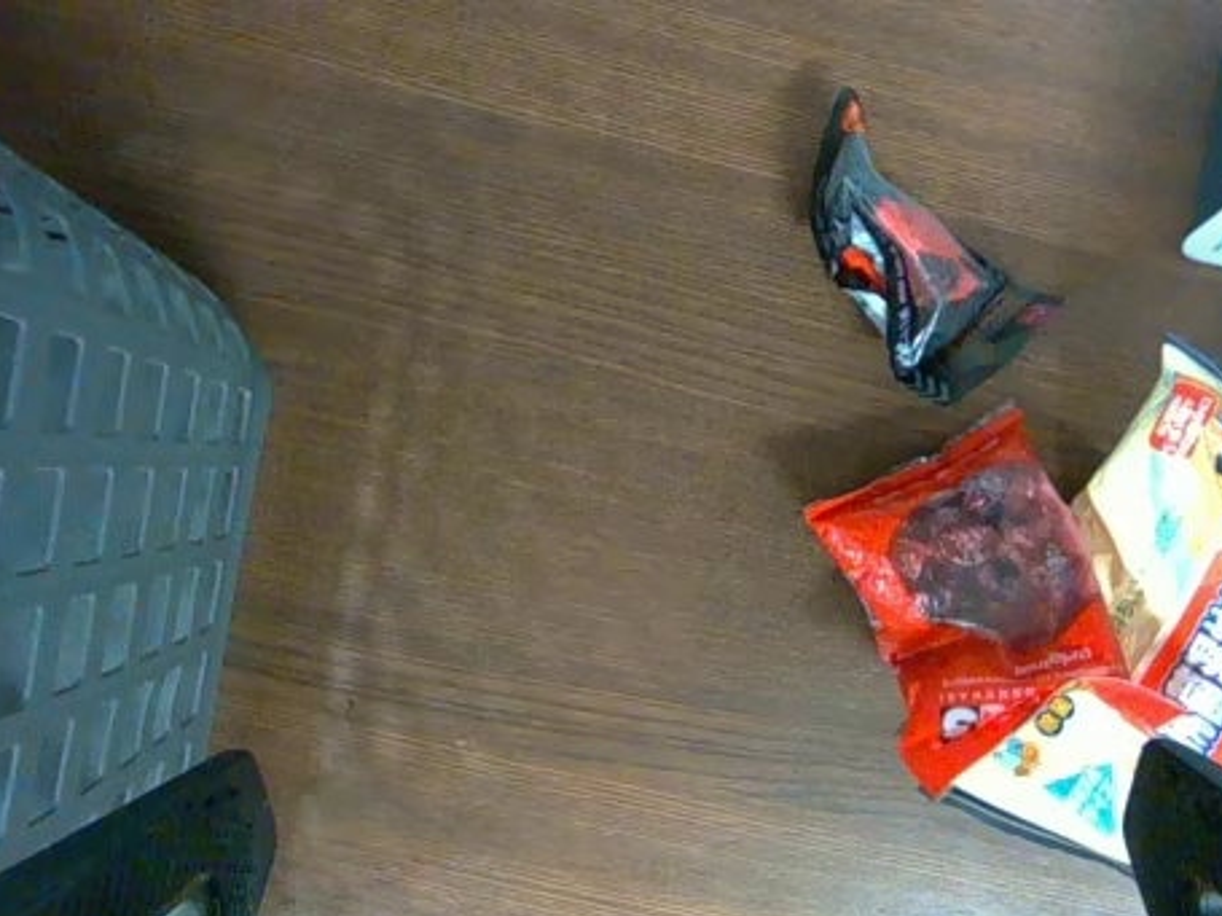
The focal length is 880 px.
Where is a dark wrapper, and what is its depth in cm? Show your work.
Pixel: (903, 243)
Opposite edges: (815, 174), (1003, 365)
Size in the image = √((1003 − 815)² + (365 − 174)²) = 268 px
True size ≈ 11.6 cm
Depth = focal length × true size ÷ size in the image = 880 × 11.6 ÷ 268 = 38.1 cm
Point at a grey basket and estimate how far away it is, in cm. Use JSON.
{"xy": [6, 484], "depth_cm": 20.5}
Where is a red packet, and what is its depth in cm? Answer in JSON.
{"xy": [973, 581], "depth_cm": 36.0}
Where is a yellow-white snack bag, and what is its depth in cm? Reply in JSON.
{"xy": [1215, 632], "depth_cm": 34.6}
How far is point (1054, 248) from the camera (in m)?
0.40
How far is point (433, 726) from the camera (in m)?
0.39
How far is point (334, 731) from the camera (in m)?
0.39
